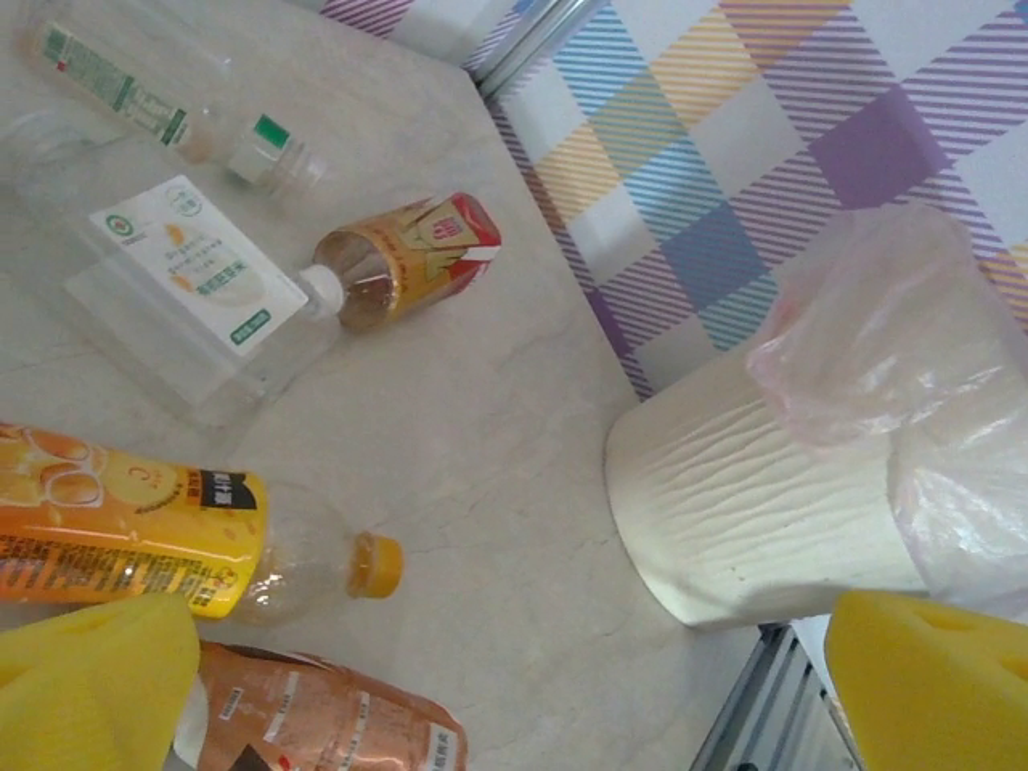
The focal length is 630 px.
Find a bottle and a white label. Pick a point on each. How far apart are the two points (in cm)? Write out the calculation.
Bottle: at (101, 522), depth: about 21.4 cm
White label: at (169, 228), depth: about 29.4 cm
Gap in the image plane: about 12.3 cm
Depth gap = 29.4 - 21.4 = 8.0 cm
Straight-line distance = sqrt(gap in the image plane^2 + depth gap^2) = sqrt(12.3^2 + 8.0^2) = 14.7 cm
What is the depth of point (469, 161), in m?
0.646
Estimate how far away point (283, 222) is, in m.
0.420
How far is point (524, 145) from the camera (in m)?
0.791
